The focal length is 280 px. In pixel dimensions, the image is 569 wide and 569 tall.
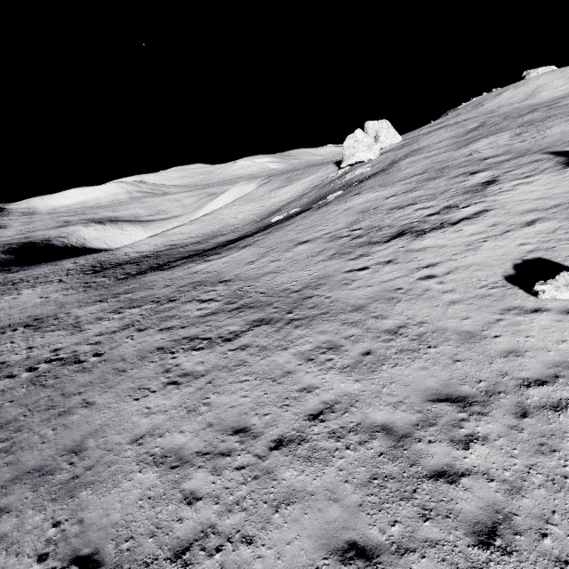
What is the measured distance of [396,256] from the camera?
48.4 ft

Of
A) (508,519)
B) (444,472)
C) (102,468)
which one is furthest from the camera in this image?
(102,468)

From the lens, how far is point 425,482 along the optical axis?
5.82 m

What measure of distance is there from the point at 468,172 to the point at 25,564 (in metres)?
29.7

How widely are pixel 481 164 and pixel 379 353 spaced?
21745 mm

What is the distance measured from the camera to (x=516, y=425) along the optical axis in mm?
6246

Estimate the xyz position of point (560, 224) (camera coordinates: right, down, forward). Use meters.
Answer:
(11.84, -2.57, 12.20)

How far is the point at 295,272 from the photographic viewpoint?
57.2 ft

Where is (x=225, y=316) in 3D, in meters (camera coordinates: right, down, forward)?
(-3.16, 1.74, 15.23)

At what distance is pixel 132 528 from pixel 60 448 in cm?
502

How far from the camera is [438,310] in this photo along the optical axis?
33.7 ft

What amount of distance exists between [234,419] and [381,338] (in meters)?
5.58

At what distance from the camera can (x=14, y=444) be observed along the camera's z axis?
410 inches

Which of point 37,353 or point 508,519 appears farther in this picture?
point 37,353

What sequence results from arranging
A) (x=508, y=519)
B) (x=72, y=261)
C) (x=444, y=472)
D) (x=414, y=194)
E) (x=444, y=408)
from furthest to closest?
(x=72, y=261) → (x=414, y=194) → (x=444, y=408) → (x=444, y=472) → (x=508, y=519)

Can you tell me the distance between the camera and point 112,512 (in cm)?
714

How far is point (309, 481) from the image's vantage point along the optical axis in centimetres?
648

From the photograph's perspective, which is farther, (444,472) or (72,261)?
(72,261)

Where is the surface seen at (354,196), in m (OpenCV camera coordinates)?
(6.78, -8.51, 27.66)

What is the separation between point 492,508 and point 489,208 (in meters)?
15.3

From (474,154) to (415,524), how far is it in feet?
99.3

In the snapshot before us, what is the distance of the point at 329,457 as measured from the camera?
6.85 meters
